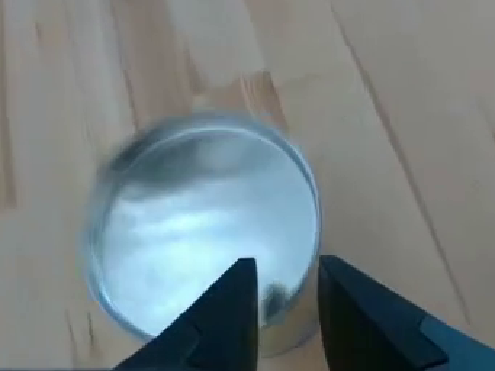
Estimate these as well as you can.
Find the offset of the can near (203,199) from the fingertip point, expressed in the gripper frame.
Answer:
left: 0.8 in, up: 0.4 in and forward: 1.0 in
